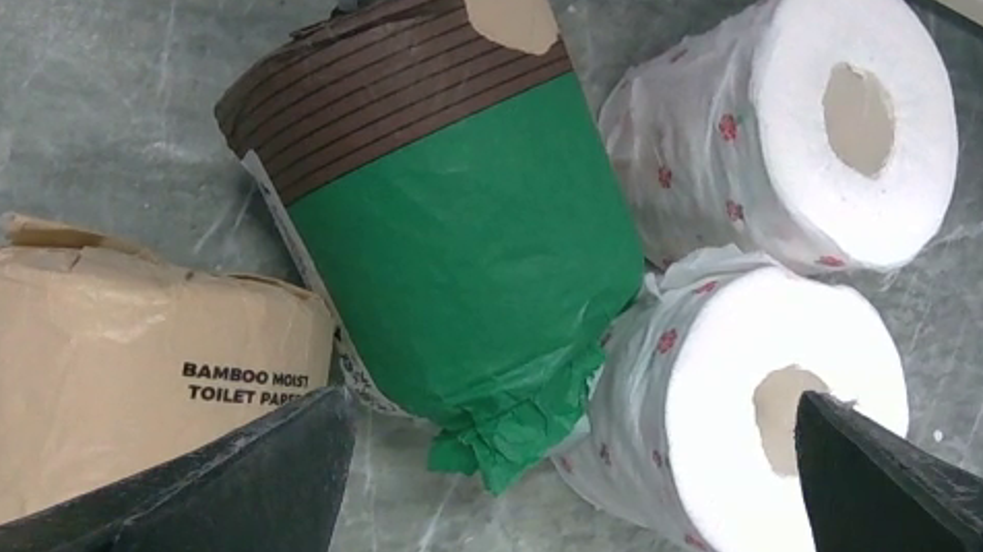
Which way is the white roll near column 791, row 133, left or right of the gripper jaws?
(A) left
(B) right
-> (B)
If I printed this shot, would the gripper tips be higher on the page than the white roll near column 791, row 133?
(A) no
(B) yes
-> (A)
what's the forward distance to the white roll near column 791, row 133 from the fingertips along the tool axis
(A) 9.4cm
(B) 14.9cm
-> (B)
